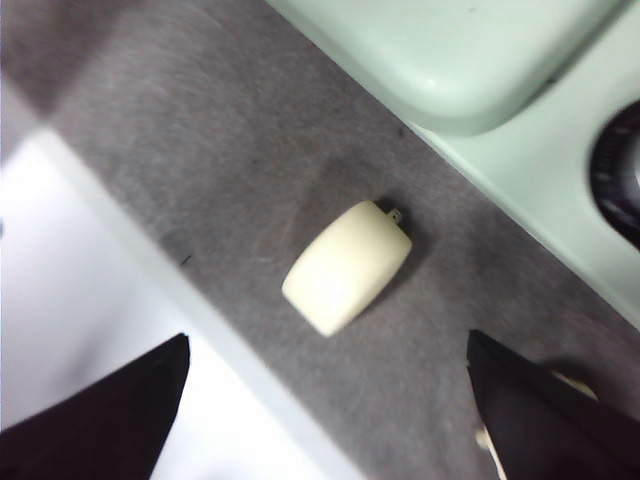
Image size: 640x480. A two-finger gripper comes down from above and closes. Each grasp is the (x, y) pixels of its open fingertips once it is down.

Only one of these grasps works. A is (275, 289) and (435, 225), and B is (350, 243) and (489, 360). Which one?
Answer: A

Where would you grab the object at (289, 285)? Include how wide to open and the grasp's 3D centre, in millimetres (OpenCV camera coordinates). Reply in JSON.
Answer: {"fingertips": [[313, 225], [399, 307]], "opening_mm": 60, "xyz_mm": [13, 13, 225]}

